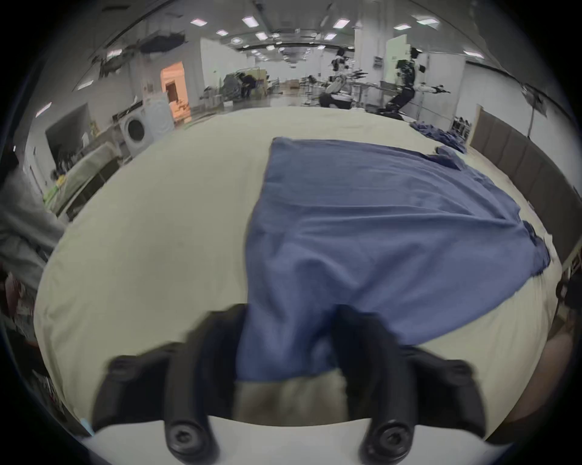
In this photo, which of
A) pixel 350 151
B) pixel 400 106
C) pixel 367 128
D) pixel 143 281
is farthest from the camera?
pixel 400 106

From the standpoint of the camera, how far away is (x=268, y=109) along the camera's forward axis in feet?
2.225

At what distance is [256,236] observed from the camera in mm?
152

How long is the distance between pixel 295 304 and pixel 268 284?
0.97 inches

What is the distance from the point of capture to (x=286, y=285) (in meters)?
0.117

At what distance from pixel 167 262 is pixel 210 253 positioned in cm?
4.6

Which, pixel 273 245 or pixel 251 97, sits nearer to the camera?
pixel 273 245

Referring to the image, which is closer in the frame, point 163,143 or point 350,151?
point 350,151

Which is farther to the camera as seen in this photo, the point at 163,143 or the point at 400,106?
the point at 400,106

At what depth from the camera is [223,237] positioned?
0.152 m

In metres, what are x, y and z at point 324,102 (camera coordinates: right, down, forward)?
(0.734, -2.904, 3.061)

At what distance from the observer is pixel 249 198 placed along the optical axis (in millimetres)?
190

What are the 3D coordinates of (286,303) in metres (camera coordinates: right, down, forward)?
(-0.003, 0.047, 0.108)

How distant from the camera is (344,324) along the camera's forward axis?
0.074 m

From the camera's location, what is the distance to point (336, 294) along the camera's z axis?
11.4 cm

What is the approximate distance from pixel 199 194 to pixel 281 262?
0.499ft

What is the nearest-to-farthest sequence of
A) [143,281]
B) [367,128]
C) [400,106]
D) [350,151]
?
[143,281] < [350,151] < [367,128] < [400,106]

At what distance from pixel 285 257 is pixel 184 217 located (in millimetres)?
129

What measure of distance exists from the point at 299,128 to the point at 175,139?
44.3 cm

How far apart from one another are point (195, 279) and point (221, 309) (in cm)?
3.6

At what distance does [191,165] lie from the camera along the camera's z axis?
0.272 m

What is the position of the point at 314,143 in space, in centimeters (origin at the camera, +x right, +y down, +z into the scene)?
(4.7, -18.0, 31.2)

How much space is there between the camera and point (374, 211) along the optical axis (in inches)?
6.66
